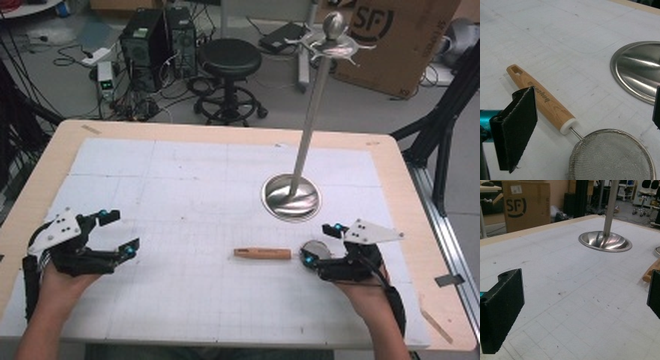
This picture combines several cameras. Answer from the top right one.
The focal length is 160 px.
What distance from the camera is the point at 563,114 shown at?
6.26 inches

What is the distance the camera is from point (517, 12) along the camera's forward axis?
0.411 m

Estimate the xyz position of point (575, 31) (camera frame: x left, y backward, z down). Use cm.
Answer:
(-1.2, -32.0, -11.6)

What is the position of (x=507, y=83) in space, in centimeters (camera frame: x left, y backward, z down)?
(8.4, -22.3, -0.9)

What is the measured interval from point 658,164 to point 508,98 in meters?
0.175

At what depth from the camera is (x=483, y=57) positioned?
27.6cm

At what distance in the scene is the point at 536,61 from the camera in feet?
0.843

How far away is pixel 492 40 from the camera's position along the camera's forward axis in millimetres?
315

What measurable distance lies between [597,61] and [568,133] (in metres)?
0.124

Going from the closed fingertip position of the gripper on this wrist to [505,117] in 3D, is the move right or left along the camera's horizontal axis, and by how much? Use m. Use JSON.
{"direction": "left", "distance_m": 0.041}

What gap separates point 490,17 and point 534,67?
0.252m

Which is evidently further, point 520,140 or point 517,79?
point 517,79

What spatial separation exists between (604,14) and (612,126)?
29.7 cm

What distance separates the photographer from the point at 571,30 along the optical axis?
0.325 meters

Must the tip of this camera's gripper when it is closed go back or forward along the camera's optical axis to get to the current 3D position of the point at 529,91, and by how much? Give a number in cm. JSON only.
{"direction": "back", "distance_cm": 1.8}

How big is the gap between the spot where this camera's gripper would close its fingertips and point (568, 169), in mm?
63

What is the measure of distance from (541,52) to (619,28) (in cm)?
16.4

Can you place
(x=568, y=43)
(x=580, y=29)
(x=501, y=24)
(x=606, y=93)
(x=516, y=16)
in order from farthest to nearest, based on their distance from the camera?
(x=516, y=16) > (x=501, y=24) > (x=580, y=29) > (x=568, y=43) > (x=606, y=93)

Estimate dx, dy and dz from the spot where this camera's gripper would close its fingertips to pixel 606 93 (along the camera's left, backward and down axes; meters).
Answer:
(-0.030, -0.085, -0.004)

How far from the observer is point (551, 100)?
6.87 inches

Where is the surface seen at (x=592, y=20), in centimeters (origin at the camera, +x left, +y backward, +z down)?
(-5.0, -35.4, -15.4)

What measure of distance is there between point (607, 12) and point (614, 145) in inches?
13.20

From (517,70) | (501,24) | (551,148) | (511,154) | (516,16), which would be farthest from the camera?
(516,16)

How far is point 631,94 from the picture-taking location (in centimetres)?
19.1

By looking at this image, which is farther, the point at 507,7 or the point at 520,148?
the point at 507,7

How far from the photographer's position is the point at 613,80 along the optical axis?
8.37 inches

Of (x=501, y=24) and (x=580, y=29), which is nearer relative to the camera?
(x=580, y=29)
